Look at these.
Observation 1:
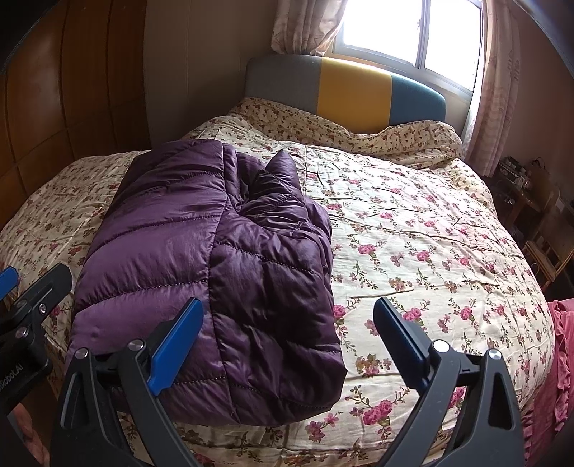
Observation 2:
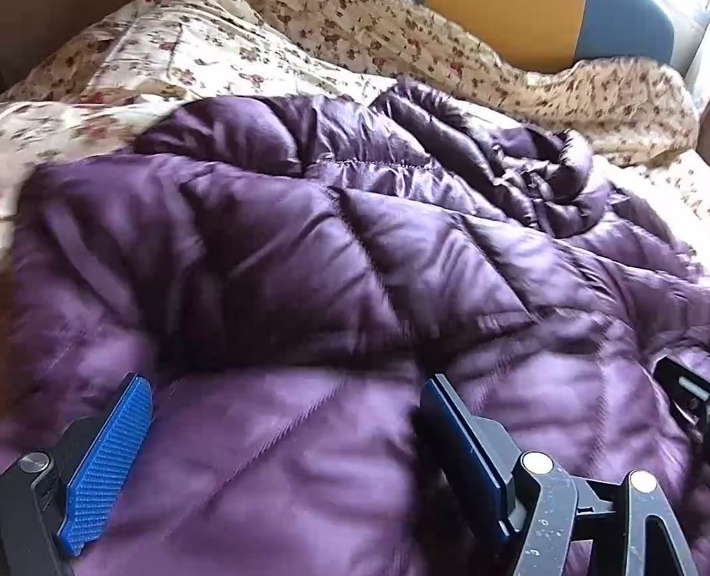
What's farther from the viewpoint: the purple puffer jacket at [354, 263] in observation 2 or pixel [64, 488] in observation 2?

The purple puffer jacket at [354, 263] in observation 2

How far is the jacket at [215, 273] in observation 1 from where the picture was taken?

About 0.131 m

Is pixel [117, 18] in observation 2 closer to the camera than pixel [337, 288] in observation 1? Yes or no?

No

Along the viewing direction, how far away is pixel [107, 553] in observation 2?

About 0.060 m

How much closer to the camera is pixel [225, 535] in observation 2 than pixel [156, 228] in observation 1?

0.079 m

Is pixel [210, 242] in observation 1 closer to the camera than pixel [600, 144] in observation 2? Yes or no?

Yes

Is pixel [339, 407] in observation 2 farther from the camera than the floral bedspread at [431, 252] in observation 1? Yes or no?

No

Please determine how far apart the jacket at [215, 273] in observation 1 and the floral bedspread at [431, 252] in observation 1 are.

About 0.336 m

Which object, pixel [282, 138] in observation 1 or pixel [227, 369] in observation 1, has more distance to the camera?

Pixel [282, 138] in observation 1

